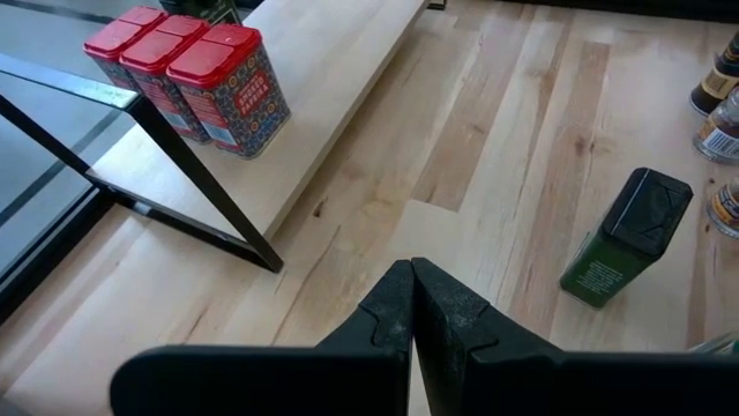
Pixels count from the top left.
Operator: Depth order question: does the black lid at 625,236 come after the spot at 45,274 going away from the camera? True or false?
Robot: False
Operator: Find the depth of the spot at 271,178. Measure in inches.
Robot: 11.9
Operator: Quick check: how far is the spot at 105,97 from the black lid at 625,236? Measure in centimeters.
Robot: 26.2
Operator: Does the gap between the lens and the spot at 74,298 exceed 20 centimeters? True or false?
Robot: True
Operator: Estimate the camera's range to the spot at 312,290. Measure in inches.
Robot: 11.5
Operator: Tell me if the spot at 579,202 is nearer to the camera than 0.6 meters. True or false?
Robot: True
